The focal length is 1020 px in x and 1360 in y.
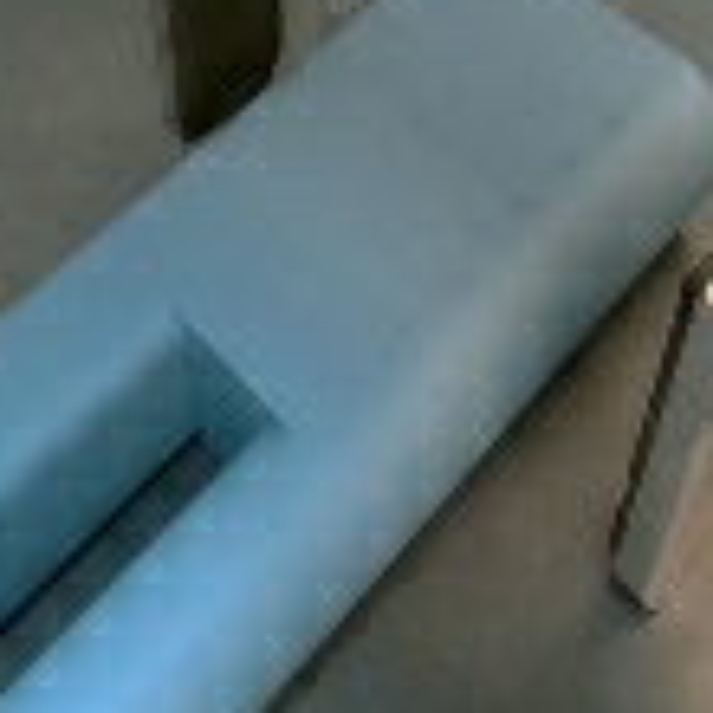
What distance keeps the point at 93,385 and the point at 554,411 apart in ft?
0.209

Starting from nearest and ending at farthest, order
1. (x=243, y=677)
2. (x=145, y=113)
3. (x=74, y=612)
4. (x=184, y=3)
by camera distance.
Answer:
(x=243, y=677) < (x=74, y=612) < (x=184, y=3) < (x=145, y=113)

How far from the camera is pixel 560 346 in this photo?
0.447 ft

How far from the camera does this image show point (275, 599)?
0.358ft

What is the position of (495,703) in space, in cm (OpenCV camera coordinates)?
(1.7, 3.2, 12.2)

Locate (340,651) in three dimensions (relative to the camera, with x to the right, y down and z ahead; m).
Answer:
(-0.002, 0.028, 0.127)

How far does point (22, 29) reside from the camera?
195mm

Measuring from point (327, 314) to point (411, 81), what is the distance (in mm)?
36

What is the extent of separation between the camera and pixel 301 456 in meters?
0.117

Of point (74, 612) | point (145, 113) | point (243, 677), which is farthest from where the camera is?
point (145, 113)

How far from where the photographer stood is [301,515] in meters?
0.113

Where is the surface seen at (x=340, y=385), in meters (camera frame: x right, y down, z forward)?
(-0.002, 0.003, 0.122)

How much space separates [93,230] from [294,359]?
0.186 feet

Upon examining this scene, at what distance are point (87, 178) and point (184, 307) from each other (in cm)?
5.2

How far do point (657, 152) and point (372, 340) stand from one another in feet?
0.158

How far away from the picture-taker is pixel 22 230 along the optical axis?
0.549ft

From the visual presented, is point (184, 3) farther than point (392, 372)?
Yes

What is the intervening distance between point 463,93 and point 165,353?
5.2 centimetres

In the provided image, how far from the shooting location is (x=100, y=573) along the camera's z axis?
132 millimetres

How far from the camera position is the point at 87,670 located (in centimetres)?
10.4

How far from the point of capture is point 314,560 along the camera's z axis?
11.2 cm

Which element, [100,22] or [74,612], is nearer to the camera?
[74,612]

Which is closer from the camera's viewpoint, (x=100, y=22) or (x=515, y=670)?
(x=515, y=670)
